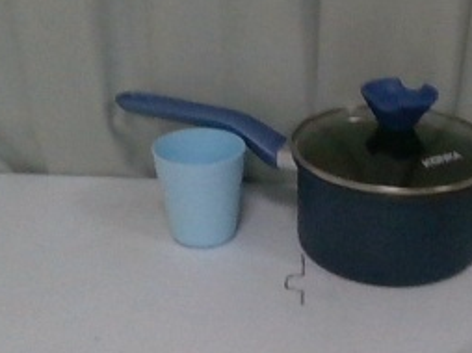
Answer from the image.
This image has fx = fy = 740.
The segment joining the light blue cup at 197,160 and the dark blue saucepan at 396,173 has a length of 18 cm.
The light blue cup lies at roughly 64 cm from the camera.
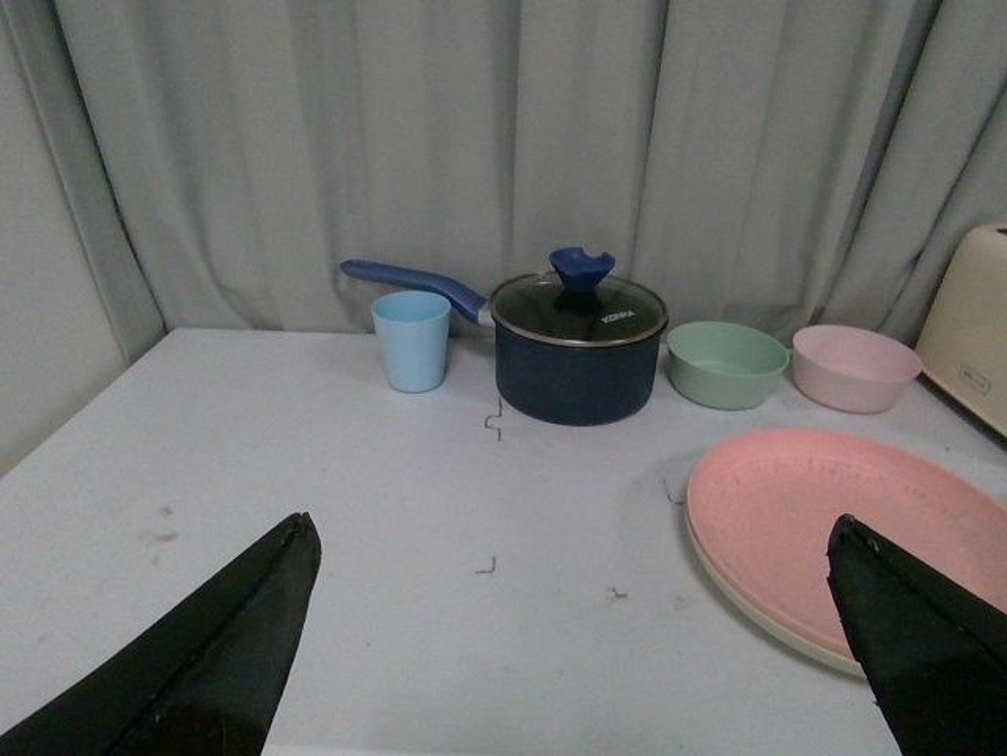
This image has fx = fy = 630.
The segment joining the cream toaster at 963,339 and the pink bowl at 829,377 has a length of 14 cm.
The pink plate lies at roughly 50 cm from the camera.
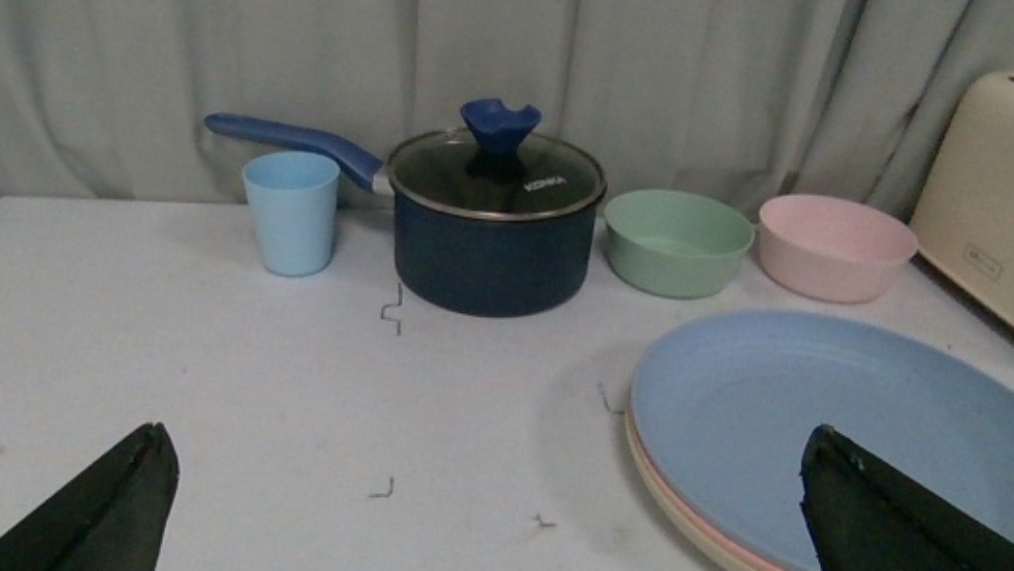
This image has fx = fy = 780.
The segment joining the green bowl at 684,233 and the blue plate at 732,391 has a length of 21 cm.
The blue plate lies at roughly 50 cm from the camera.
